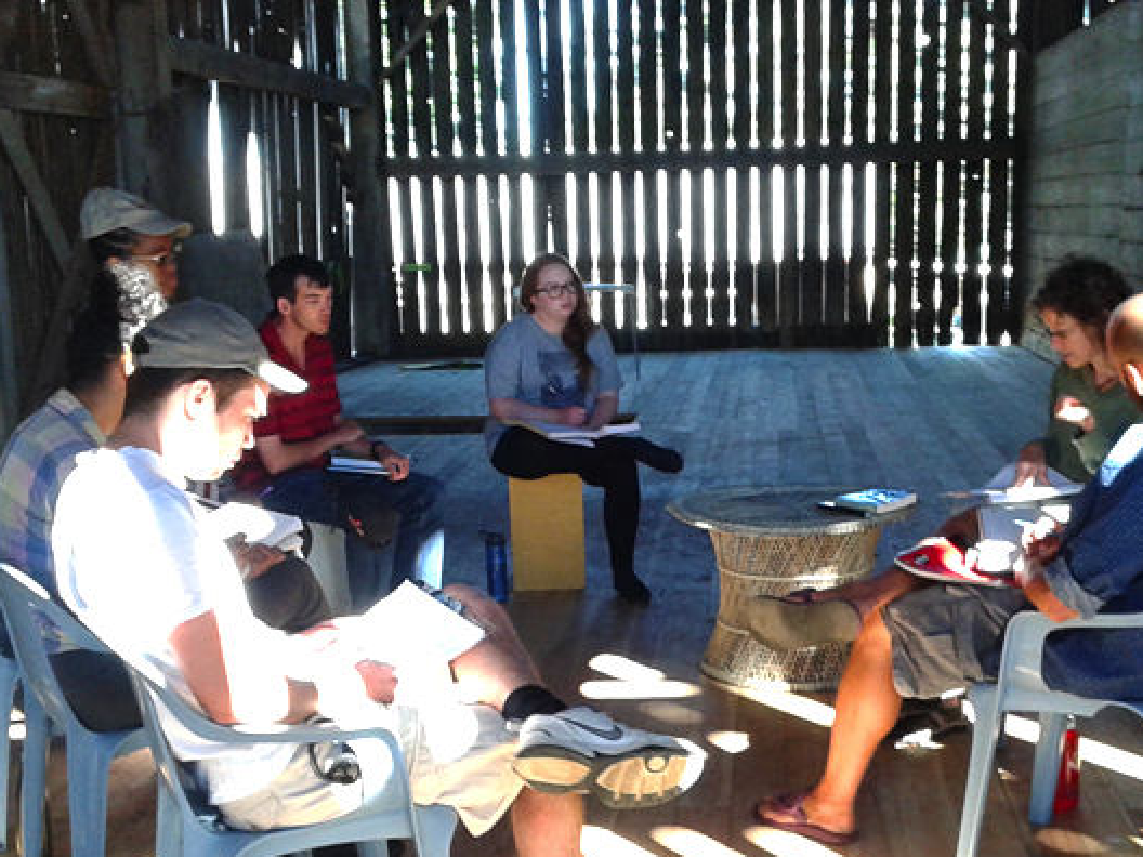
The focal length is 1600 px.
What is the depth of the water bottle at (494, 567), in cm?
543.8
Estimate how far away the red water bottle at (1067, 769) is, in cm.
345.1
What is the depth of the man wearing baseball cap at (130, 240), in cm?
426.2
